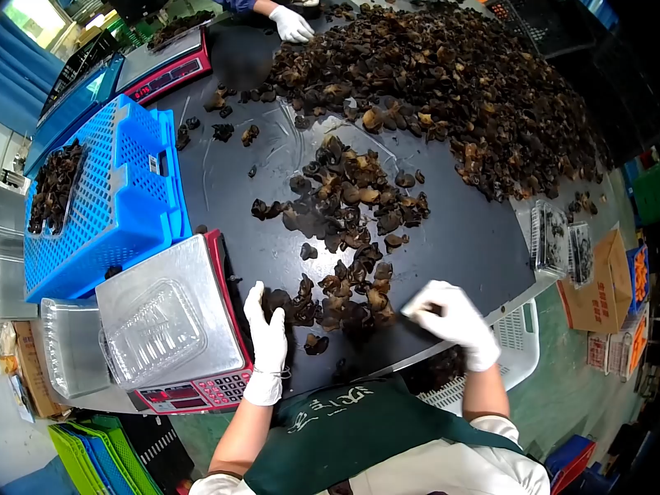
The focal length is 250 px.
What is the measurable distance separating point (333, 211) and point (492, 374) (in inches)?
14.64

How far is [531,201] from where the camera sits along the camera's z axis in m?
0.470

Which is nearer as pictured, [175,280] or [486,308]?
[175,280]

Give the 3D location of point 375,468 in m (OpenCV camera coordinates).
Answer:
(0.050, 0.209, 0.169)

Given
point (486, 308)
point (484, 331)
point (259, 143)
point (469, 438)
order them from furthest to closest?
point (259, 143) > point (486, 308) > point (484, 331) > point (469, 438)

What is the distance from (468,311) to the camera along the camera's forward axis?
0.298 m

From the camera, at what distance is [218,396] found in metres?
0.364

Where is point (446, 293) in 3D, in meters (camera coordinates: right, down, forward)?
(0.160, 0.062, 0.318)

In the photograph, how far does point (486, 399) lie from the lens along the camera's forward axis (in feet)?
0.888

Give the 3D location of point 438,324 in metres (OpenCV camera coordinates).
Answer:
(0.141, 0.098, 0.296)

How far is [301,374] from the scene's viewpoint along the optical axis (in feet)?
1.382

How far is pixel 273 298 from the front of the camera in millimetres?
430

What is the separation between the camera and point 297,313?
42.2cm

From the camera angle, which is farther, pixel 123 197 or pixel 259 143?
pixel 259 143

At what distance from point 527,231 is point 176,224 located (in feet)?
2.527

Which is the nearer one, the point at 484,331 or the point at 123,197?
the point at 484,331

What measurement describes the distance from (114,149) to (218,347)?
1.363 feet

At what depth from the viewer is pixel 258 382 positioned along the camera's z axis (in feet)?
1.031

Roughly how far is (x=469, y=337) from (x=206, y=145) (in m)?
0.618

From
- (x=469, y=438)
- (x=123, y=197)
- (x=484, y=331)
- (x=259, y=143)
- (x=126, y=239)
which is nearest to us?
(x=469, y=438)

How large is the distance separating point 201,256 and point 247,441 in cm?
29.4

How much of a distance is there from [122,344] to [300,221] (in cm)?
41.0

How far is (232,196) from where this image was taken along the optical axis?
0.478 m
